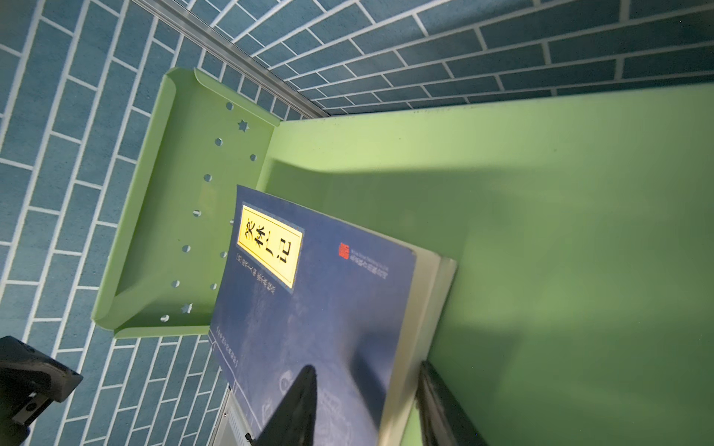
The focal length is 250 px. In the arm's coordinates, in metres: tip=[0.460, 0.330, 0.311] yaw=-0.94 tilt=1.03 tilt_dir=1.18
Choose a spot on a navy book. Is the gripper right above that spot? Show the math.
Navy book: pixel (328, 294)
Going straight down, the gripper lands at: (360, 377)
Offset right in the image: about -0.015 m
Offset up in the image: about 0.029 m
Image right, in the arm's axes = (cos(yaw), sin(yaw)) = (cos(-0.94), sin(-0.94)) = (0.590, -0.808)
Image up, in the arm's axes = (-sin(yaw), cos(yaw)) = (0.808, 0.590)
Move = offset right * image right + offset up * image up = -0.015 * (0.590, -0.808) + 0.029 * (0.808, 0.590) = (0.015, 0.029) m
Goal = tip + move = (0.460, 0.330) + (0.015, 0.029) = (0.475, 0.359) m
Distance to move = sqrt(0.015^2 + 0.029^2) = 0.033 m
Lined up (within 0.02 m)? 0.033 >= 0.02, so no
